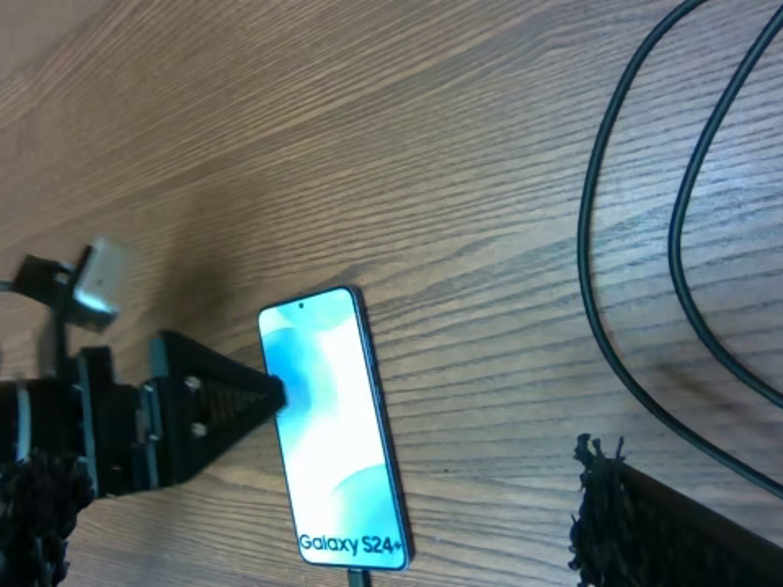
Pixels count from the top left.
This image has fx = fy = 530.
How far is the phone at pixel <317, 349> laterally from where the fingertips are? Answer in a sentence.

To line the gripper up with the phone at pixel <317, 349>, it needs to move 11 millimeters left.

Give the along-axis distance from the fingertip plane to the phone at pixel <317, 349>. Answer in a sentence.

For the fingertips to be even with the phone at pixel <317, 349>, the arm must advance 197 millimeters.

